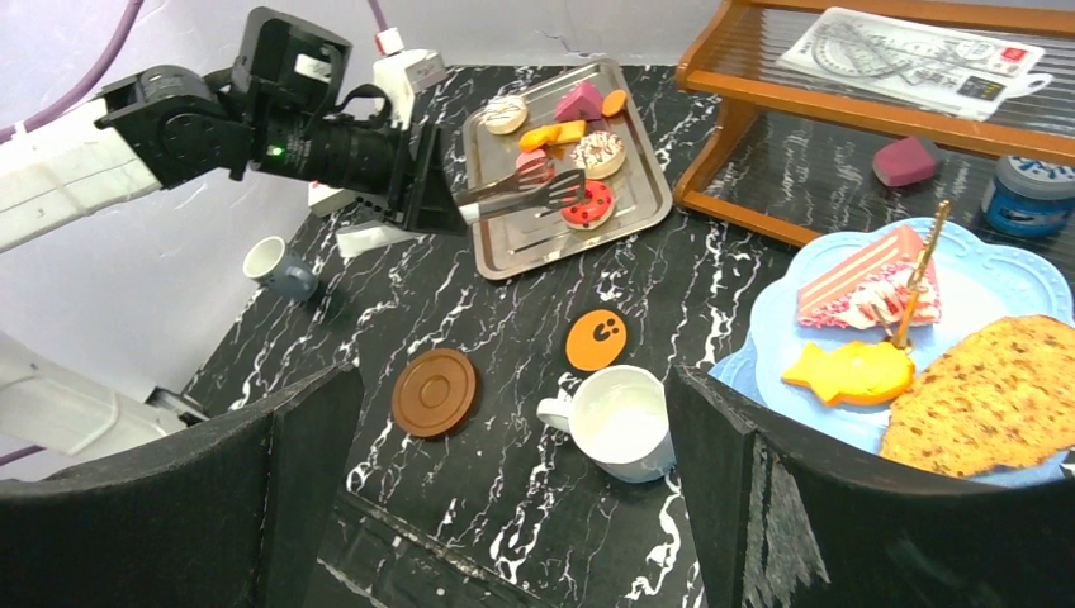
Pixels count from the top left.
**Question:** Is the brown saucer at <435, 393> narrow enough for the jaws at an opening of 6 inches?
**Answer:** Yes.

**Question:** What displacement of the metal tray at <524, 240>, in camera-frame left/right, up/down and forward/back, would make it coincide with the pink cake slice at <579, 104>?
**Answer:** Right by 3.0 inches, up by 7.8 inches, forward by 2.1 inches.

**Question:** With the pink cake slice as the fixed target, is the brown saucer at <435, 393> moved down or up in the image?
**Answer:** Up.

